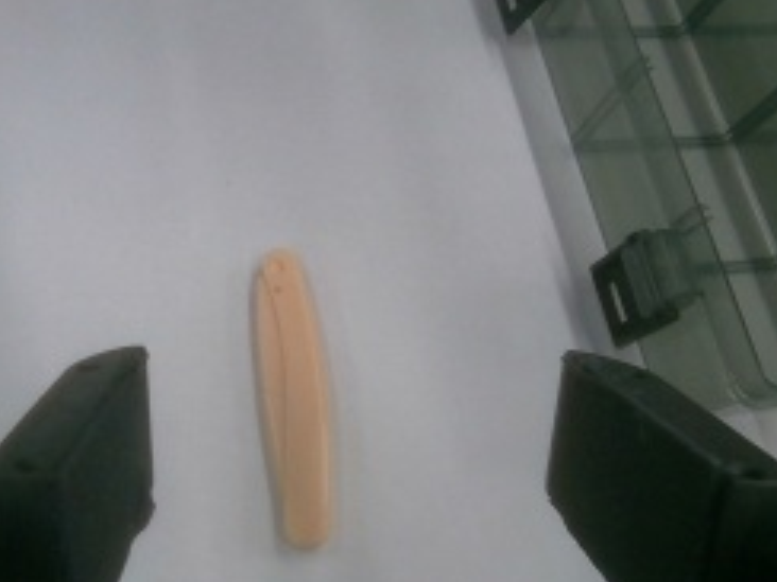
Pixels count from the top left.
grip width for the slim peach-coloured plastic strip @ (291,367): 18 millimeters
the slim peach-coloured plastic strip @ (291,367) depth from viewpoint: 185 millimeters
the slim peach-coloured plastic strip @ (291,367) real-world length: 81 millimeters
